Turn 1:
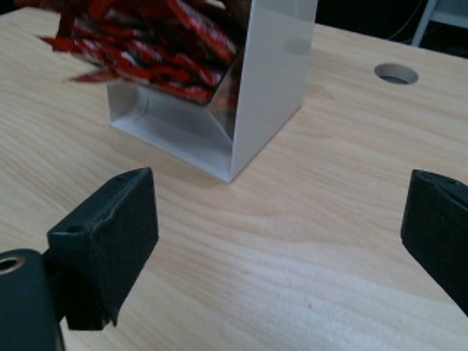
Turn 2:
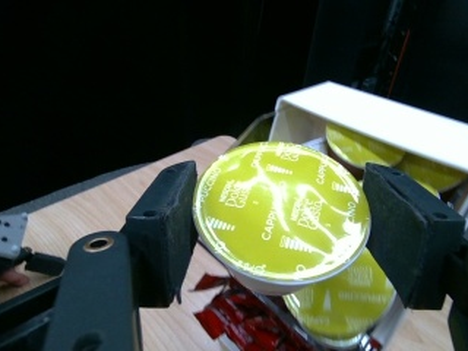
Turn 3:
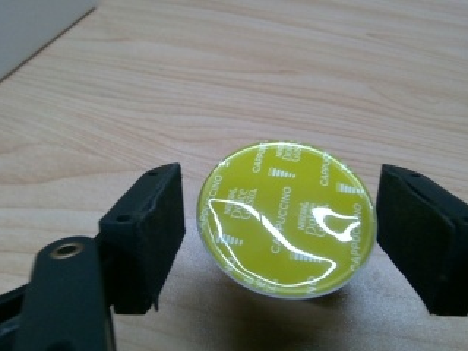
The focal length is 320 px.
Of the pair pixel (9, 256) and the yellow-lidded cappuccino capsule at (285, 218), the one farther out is pixel (9, 256).
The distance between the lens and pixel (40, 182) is 14.5 cm.
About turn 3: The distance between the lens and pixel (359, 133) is 16.3 cm.
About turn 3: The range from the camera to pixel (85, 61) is 19.9 cm.
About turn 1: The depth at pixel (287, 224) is 22.0 cm.
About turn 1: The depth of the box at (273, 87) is 24.0 cm.
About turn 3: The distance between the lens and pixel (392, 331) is 10.6 cm.
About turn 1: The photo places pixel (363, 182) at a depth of 24.5 cm.
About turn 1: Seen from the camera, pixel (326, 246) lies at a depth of 20.7 cm.
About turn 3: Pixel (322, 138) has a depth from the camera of 16.1 cm.
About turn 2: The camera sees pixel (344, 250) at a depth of 8.3 cm.
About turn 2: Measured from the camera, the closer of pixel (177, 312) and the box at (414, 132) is the box at (414, 132).
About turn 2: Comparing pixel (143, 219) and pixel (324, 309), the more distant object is pixel (324, 309).
